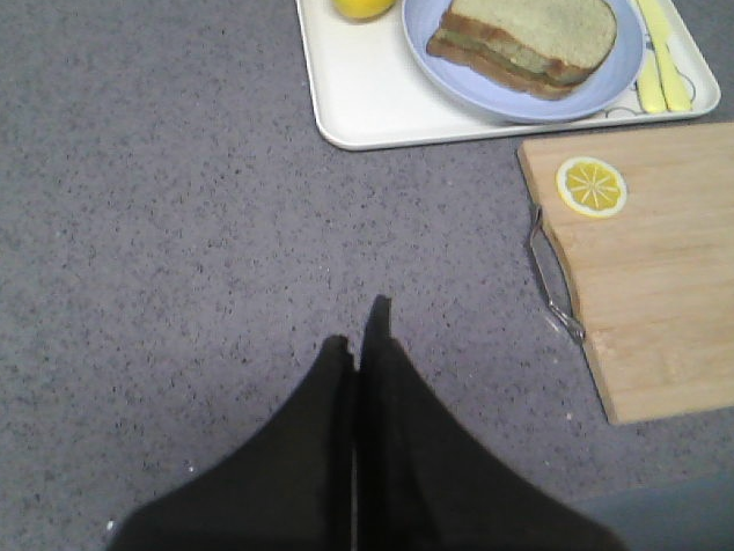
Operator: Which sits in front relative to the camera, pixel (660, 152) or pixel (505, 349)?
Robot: pixel (505, 349)
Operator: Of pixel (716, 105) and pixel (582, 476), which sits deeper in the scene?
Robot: pixel (716, 105)
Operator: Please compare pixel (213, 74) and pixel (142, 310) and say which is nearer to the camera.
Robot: pixel (142, 310)
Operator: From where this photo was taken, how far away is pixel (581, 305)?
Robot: ~17 inches
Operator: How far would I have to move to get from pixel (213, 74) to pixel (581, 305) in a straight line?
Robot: ~14 inches
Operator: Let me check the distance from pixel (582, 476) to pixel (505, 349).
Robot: ~4 inches
